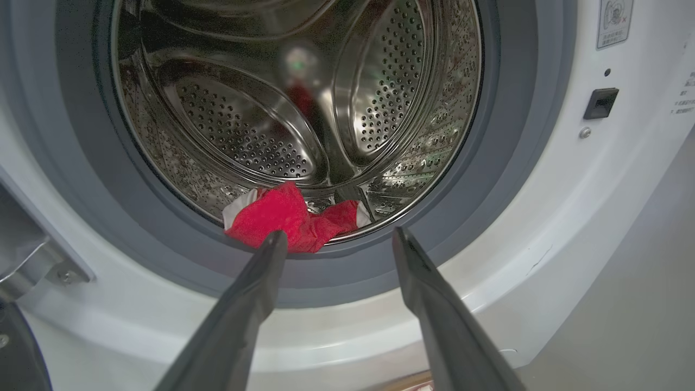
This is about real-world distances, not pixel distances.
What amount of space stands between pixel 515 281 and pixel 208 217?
303 mm

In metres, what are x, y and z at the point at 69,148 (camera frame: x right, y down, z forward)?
(-0.143, -0.022, 0.128)

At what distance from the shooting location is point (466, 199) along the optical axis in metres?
0.230

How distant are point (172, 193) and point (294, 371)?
0.696 ft

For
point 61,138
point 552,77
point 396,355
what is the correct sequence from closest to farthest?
point 61,138
point 552,77
point 396,355

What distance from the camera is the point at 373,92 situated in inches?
18.08

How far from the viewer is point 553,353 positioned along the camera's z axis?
1.451 ft

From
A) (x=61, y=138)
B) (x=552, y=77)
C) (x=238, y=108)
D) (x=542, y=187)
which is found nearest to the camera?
(x=61, y=138)

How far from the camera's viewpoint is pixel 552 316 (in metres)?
0.336

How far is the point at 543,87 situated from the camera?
16.3 cm

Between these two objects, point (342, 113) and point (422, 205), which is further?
point (342, 113)

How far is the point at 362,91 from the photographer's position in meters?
0.451

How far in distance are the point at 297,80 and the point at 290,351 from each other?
0.371m

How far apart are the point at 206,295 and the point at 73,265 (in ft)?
0.288

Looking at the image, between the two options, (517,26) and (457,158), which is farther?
(457,158)

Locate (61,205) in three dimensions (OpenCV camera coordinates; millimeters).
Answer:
(-162, 8, 141)

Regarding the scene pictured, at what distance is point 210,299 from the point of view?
0.692 feet

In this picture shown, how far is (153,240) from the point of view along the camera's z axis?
17.1 centimetres

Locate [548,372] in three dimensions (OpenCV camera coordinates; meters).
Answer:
(0.336, 0.303, 0.420)

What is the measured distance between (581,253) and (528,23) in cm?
23.3

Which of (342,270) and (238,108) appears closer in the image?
(342,270)

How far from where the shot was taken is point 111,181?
0.152 metres

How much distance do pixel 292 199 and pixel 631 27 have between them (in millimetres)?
282
